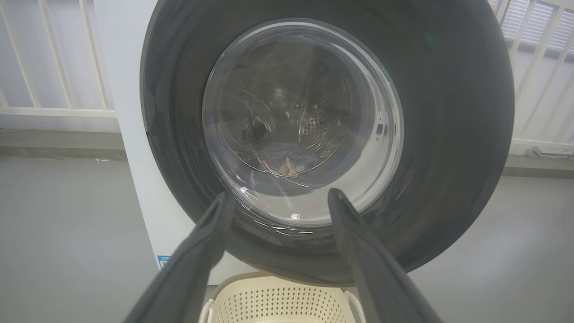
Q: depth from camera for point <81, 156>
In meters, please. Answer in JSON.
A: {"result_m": 1.117}
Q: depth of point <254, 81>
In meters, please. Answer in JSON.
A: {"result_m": 0.377}
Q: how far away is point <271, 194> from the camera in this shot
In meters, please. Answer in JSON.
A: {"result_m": 0.447}
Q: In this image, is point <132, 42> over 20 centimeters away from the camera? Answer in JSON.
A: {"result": true}
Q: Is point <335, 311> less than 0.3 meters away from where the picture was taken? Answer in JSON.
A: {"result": false}
